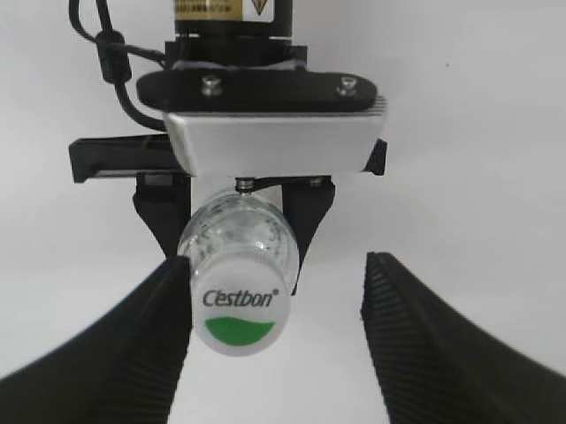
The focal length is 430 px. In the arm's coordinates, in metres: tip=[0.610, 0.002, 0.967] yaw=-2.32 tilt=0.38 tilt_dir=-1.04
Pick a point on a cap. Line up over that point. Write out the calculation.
Cap: at (240, 314)
Where the gripper would land: (274, 272)
Error right in the picture ≈ -0.011 m
Error up in the picture ≈ -0.013 m
Picture right, in the arm's axes = (cos(yaw), sin(yaw)) = (cos(-2.32), sin(-2.32)) = (-0.681, -0.732)
Picture up, in the arm's axes = (-sin(yaw), cos(yaw)) = (0.732, -0.681)
Move = error right · picture right + error up · picture up = -0.011 · (-0.681, -0.732) + (-0.013) · (0.732, -0.681) = (-0.002, 0.017) m
New position = tip + move = (0.610, 0.002) + (-0.002, 0.017) = (0.608, 0.019) m
Distance to move = √((-0.002)² + 0.017²) = 0.017 m
Lined up to begin with (within 0.02 m)? 0.017 < 0.02, so yes
